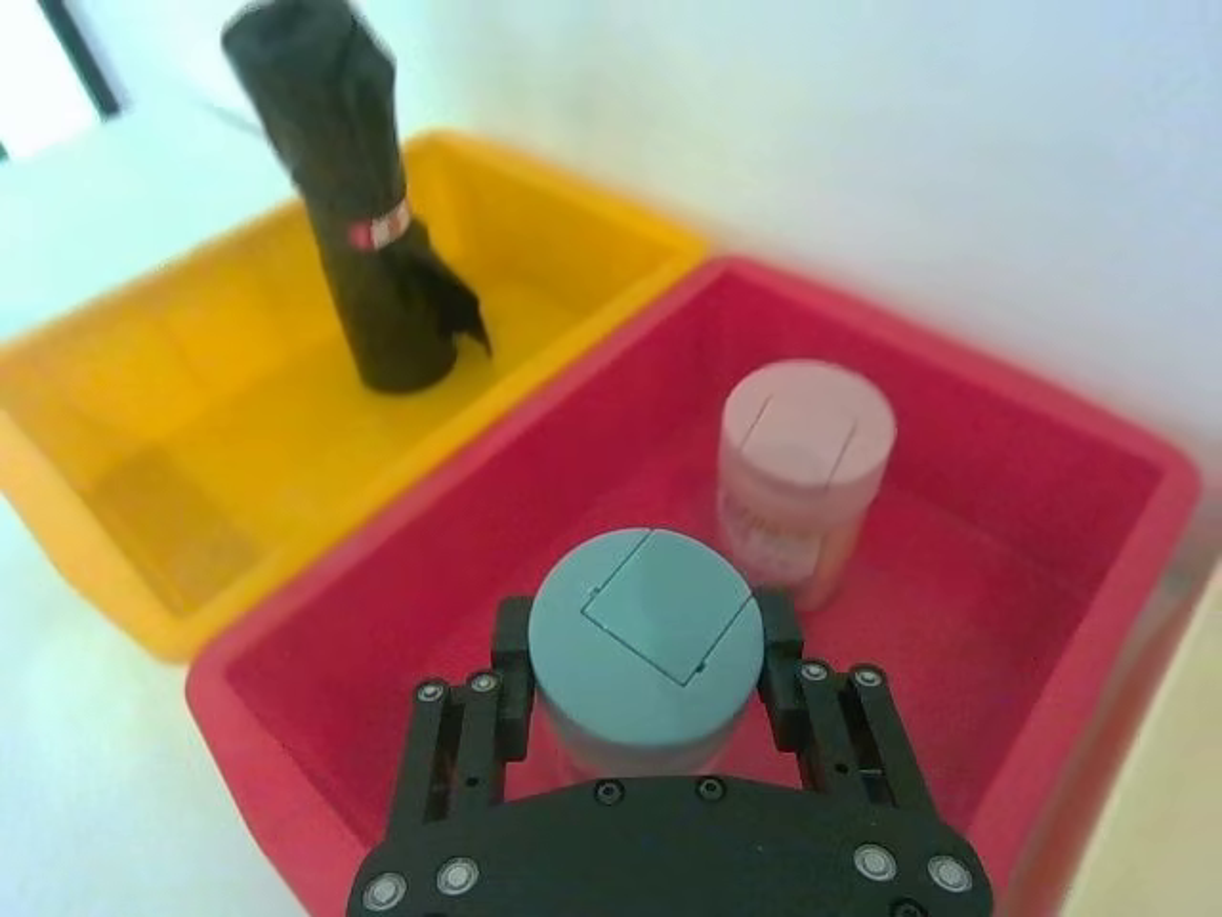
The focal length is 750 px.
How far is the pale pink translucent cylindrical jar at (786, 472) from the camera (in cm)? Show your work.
Physical size ≈ 4.7 cm
Edges: (720, 443), (868, 508)
Size in the image = √((868 - 720)² + (508 - 443)²) = 162 px
Distance = focal length × physical size / size in the image = 750 × 4.7 / 162 = 21.8 cm
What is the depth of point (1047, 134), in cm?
22.4
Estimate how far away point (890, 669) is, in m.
0.248
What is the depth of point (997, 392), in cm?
24.3
